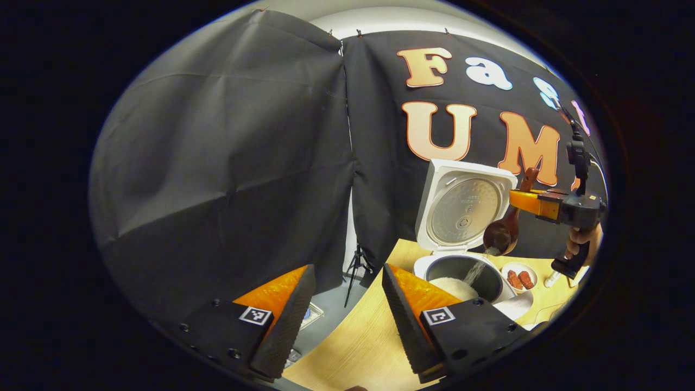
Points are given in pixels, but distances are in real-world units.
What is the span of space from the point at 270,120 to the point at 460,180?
553mm

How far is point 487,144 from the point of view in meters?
0.513

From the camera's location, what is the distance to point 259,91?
39.0 centimetres

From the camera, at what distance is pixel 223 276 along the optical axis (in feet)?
1.274

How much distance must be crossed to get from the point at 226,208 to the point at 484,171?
0.633 metres

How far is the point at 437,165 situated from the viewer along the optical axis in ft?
0.965

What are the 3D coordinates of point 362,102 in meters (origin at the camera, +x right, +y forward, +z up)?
(0.081, 0.783, 0.573)

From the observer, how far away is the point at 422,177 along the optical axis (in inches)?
30.07

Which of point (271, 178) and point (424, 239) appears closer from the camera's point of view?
point (424, 239)

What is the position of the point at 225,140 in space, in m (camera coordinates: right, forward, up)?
(-0.327, 0.354, 0.177)

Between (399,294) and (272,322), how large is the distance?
8.1cm

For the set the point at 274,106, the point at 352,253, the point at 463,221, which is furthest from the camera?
the point at 352,253

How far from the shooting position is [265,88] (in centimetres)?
40.4

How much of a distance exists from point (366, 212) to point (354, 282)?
0.784m

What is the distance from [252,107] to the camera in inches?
15.41

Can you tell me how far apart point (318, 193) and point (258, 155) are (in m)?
0.335

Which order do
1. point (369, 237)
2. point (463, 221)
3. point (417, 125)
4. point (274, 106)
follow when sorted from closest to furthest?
point (463, 221) < point (274, 106) < point (417, 125) < point (369, 237)

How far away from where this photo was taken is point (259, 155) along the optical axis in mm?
457

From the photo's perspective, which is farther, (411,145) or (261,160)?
(411,145)

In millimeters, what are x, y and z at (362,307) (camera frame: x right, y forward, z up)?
(41, 392, -342)

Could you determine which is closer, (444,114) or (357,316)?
(357,316)

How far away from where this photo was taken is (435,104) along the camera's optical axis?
1.958 feet

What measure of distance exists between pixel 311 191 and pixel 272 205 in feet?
0.649
